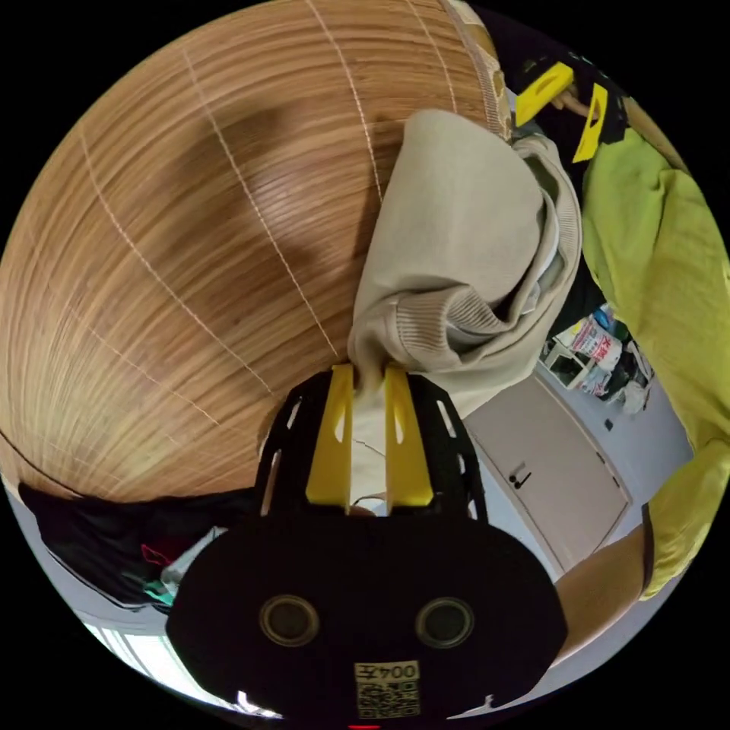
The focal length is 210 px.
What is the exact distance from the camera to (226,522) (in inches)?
14.22
